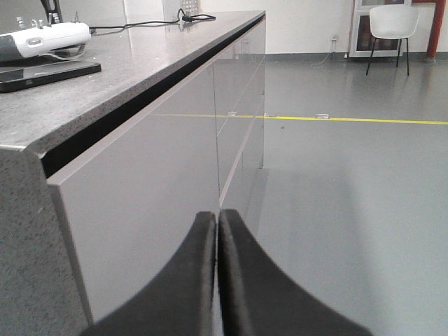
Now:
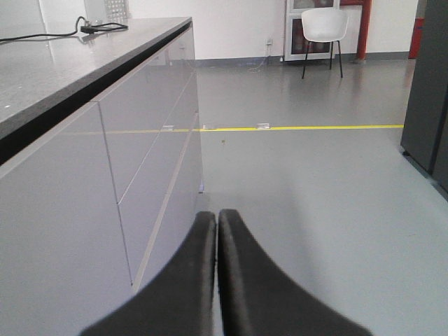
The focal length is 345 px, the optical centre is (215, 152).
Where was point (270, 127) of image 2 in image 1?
[329, 117]
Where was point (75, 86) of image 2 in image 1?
[197, 51]
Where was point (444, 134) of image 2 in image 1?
out of view
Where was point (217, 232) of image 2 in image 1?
on the gripper
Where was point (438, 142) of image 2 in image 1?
out of view
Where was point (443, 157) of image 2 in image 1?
out of view
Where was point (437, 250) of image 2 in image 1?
out of view
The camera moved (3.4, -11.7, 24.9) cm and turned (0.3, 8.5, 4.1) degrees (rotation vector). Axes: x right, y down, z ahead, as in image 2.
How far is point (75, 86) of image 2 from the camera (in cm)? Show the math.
Match in image 1: (197, 51)
Lens distortion: small
Corrected for the turn = (197, 51) rotated by (-0.3, -8.5, -4.1) degrees = (138, 54)
Disparity in x = 138 − 75 = 63 px
Pixels from centre = 138 − 215 = -77 px
Depth = (focal length × move right − pixels from centre × move ahead) / disparity = (345 × 3.4 − (-77) × 24.9) / 63 = (1173 − (-1917.3)) / 63 = 3090.3 / 63 = 49.1 cm
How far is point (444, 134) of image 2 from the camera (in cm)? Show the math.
Match in image 1: out of view, so can't triangulate
Depth by eye ≈ 179.4 cm
